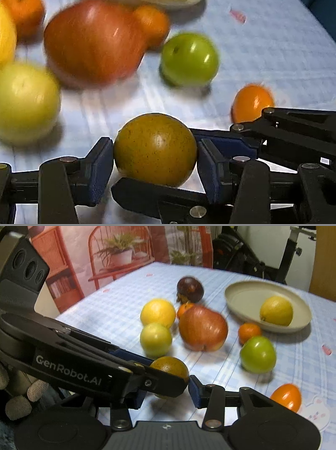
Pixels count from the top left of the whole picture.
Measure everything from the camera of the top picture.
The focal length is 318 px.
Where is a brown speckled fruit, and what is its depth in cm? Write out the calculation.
Location: (155, 151)
Opposite edges: (150, 183), (161, 113)
Size in the image = √((161 - 150)² + (183 - 113)²) = 71 px
Real size ≈ 3.3 cm
Depth = focal length × real size / size in the image = 318 × 3.3 / 71 = 14.8 cm
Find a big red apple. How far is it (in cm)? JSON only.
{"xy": [96, 42], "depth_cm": 18.6}
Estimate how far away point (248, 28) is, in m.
0.381
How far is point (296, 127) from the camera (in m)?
0.172
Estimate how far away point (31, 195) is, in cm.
9.1
